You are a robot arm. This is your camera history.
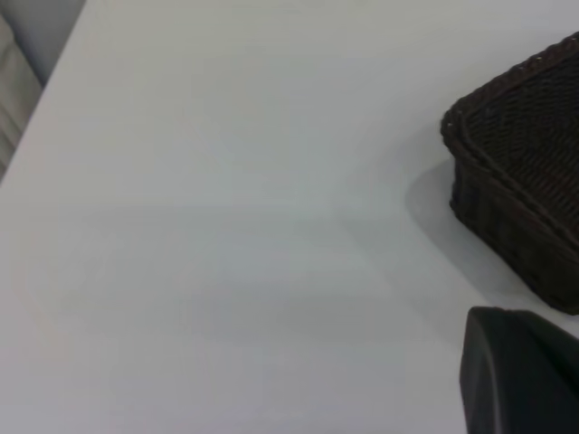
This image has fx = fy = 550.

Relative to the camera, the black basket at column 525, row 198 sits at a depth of 38.0 cm.
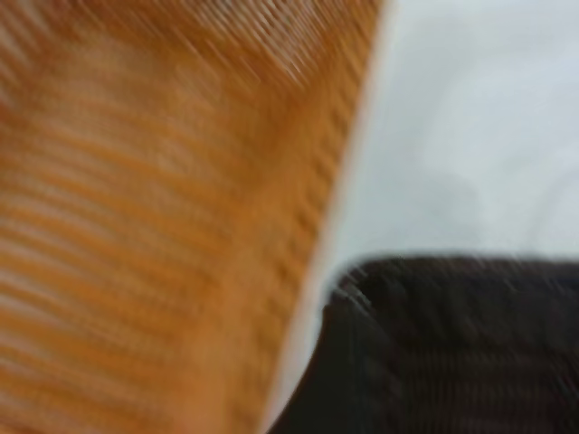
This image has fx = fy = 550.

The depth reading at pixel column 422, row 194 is 44.8 cm.
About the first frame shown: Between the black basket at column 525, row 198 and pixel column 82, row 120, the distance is 42.1 cm.
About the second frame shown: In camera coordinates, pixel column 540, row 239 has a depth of 43.9 cm.
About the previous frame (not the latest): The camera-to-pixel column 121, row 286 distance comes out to 46.3 cm.
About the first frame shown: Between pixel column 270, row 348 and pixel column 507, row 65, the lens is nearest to pixel column 270, row 348.
